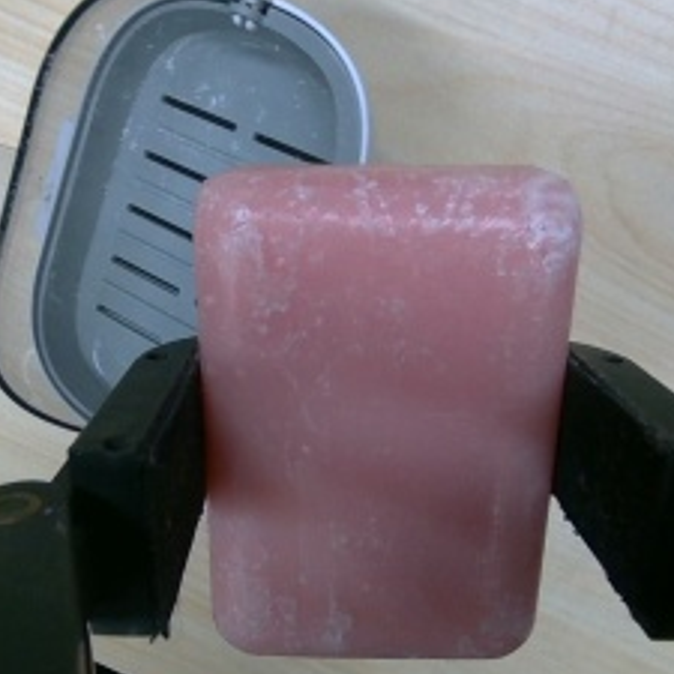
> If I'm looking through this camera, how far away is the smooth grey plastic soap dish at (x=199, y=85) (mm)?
180 millimeters
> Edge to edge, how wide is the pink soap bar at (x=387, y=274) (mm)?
45 millimeters
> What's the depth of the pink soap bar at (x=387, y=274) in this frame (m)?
0.08 meters
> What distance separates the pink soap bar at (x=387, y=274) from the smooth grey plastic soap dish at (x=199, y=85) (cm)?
13 centimeters
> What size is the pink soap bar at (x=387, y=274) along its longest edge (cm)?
7 centimeters
